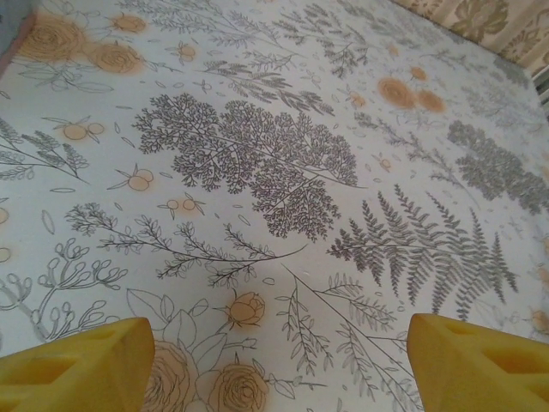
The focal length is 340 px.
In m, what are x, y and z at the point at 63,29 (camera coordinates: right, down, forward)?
(-0.143, -0.118, 0.222)

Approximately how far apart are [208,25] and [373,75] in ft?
0.518

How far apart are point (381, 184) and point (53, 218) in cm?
21.1

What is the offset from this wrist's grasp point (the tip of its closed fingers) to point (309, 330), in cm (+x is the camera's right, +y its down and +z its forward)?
(1.6, 3.3, 8.9)

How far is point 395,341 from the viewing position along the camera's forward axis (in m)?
0.196

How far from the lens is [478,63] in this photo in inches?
16.16

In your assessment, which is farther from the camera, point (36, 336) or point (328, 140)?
point (328, 140)

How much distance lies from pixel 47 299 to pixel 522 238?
0.338 meters

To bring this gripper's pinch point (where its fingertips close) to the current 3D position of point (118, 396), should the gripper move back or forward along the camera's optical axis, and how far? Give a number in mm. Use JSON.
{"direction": "back", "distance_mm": 18}

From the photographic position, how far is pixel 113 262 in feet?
0.543

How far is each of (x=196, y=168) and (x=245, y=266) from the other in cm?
6.8

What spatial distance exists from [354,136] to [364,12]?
194 mm

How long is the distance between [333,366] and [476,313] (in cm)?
11.7

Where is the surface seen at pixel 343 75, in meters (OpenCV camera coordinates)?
(0.060, -0.118, 0.303)

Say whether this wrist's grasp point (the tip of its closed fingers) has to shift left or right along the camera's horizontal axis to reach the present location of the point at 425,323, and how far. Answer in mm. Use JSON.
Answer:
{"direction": "right", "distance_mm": 37}

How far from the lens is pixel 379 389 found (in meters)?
0.180

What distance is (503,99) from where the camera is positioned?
1.265 feet

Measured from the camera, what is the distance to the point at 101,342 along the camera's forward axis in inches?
2.98

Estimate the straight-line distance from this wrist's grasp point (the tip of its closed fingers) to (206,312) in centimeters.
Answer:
8.6

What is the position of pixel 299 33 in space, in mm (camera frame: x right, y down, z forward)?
(21, -161, 311)

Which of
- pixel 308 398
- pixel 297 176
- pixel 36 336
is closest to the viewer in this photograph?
pixel 36 336

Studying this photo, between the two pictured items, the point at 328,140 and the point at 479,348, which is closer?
the point at 479,348

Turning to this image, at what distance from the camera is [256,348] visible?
169mm

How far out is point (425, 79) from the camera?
0.349 metres

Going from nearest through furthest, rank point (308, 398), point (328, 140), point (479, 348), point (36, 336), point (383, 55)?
point (479, 348) < point (36, 336) < point (308, 398) < point (328, 140) < point (383, 55)

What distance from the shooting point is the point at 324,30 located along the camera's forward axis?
1.075ft

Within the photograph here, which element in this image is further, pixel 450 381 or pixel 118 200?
pixel 118 200
